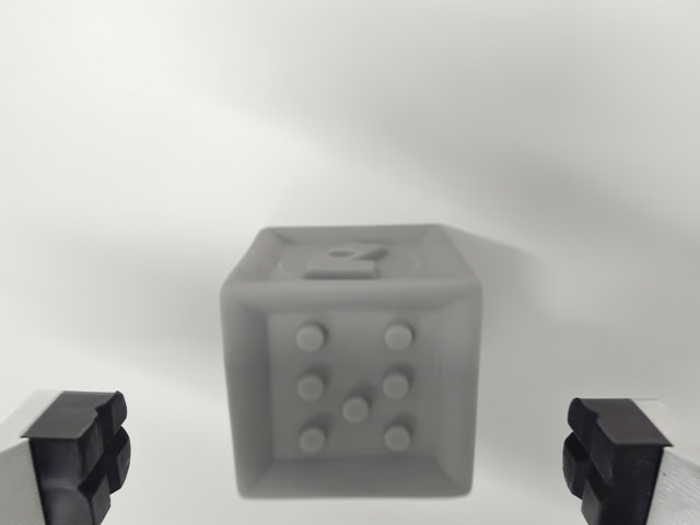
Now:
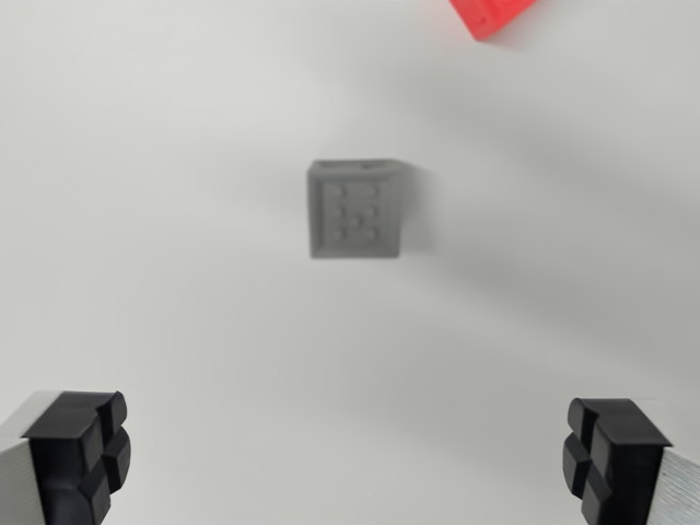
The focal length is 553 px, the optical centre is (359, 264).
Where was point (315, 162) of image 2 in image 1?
[263, 235]
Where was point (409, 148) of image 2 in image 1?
[471, 201]
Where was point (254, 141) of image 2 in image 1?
[125, 191]
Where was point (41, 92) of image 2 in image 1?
out of view
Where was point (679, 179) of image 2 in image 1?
out of view
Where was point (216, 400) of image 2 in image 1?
out of view
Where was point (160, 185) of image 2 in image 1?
out of view
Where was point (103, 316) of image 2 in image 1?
out of view
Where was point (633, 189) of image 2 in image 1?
out of view
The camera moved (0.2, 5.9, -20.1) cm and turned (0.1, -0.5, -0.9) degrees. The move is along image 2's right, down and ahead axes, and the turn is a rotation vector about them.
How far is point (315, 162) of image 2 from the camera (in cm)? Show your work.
Match in image 1: (263, 235)
Lens distortion: small
Corrected for the turn = (263, 235) rotated by (-0.1, 0.5, 0.9) degrees = (268, 235)
Shift in y = 235 − 162 = 73 px
Pixels from centre = 235 − 264 = -29 px
Depth = (focal length × move down − pixels from centre × move ahead) / shift = (553 × 5.9 − (-29) × (-20.1)) / 73 = (3262.7 − 582.9) / 73 = 2679.8 / 73 = 36.7 cm
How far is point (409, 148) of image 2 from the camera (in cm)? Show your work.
Match in image 1: (471, 201)
Lens distortion: small
Corrected for the turn = (471, 201) rotated by (-0.1, 0.5, 0.9) degrees = (477, 204)
Shift in x = 477 − 409 = 68 px
Pixels from centre = 477 − 359 = 118 px
Depth = (focal length × move right − pixels from centre × move ahead) / shift = (553 × 0.2 − 118 × (-20.1)) / 68 = (110.6 − (-2371.8)) / 68 = 2482.4 / 68 = 36.5 cm
